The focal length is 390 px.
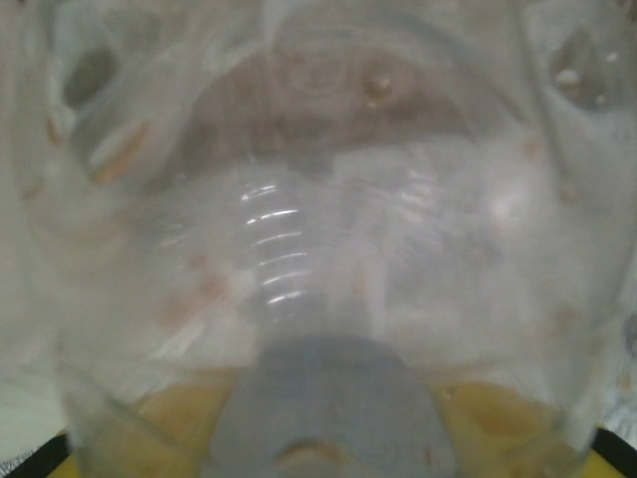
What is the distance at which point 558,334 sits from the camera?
0.394 m

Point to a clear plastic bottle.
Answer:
[299,249]

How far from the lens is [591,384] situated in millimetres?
364

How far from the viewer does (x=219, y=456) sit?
0.058 meters

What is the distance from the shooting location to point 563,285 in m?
0.423

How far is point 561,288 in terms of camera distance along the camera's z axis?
0.421m
